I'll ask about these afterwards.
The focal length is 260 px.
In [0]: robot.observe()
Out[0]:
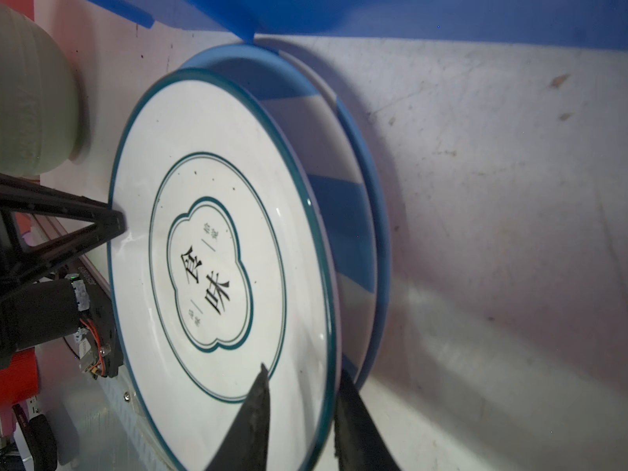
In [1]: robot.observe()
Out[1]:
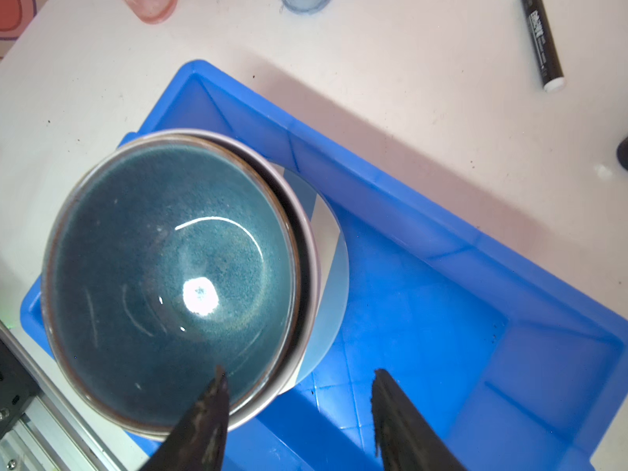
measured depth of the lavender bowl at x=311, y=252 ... 5.2 inches.
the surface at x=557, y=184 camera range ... 10.7 inches.
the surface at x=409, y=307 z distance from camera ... 10.3 inches.
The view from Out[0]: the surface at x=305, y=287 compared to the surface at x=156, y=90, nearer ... The surface at x=305, y=287.
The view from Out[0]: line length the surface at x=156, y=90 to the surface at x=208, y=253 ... 3.3 inches.
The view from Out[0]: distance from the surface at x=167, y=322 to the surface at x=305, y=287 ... 5.4 inches.
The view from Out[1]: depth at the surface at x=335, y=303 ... 9.0 inches.
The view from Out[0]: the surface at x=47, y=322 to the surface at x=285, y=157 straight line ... 13.8 inches.
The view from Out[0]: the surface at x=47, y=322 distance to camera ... 10.6 inches.
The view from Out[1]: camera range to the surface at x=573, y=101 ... 11.1 inches.
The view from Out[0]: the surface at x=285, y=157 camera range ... 3.4 inches.
